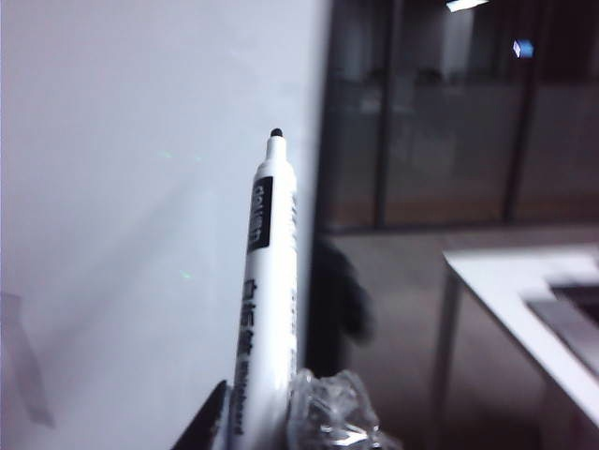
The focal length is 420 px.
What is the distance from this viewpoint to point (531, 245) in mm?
2838

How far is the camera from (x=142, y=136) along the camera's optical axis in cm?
27.6

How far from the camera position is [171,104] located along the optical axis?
27.2cm

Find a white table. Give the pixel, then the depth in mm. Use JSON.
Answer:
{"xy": [524, 281], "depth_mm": 1057}

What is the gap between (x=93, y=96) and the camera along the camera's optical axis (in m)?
0.26

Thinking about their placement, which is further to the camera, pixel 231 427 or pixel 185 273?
pixel 185 273

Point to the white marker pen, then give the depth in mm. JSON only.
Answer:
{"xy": [266, 281], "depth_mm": 107}

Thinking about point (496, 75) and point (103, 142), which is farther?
point (496, 75)

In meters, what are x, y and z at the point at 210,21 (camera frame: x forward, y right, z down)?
(0.260, -0.058, -0.123)

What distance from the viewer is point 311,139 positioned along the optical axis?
29.4 cm

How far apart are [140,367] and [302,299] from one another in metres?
0.14

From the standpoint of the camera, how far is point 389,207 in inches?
119.53

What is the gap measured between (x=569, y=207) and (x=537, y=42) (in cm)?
119.3

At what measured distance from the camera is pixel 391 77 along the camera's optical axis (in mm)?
2708

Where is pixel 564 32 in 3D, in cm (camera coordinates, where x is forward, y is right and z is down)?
(268.1, 163.7, -120.3)

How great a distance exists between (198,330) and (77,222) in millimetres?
118

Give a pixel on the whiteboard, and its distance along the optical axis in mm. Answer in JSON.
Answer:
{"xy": [122, 187], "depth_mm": 284}

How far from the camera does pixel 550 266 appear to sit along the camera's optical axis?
44.13 inches

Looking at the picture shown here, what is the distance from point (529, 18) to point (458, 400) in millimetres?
2341

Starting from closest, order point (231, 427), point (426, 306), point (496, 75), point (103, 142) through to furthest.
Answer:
point (231, 427) < point (103, 142) < point (426, 306) < point (496, 75)
